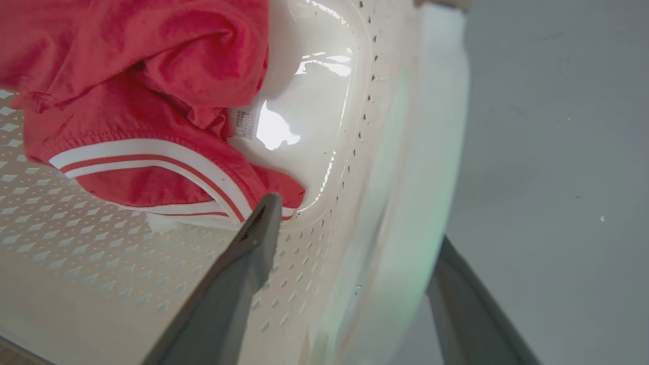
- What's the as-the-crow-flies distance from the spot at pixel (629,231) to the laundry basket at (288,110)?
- 262 mm
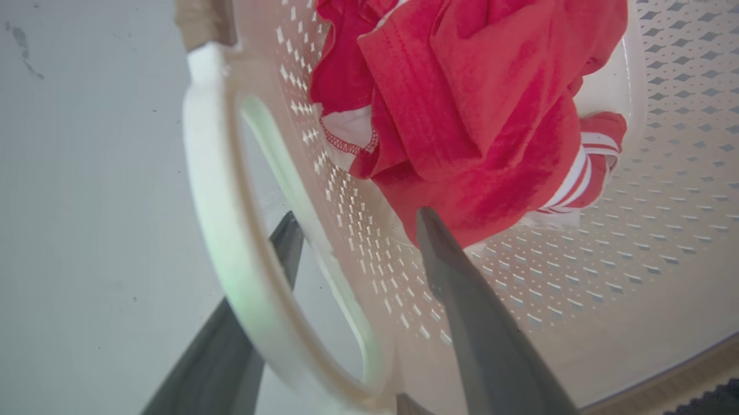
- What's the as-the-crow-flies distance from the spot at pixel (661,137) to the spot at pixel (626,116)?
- 33 mm
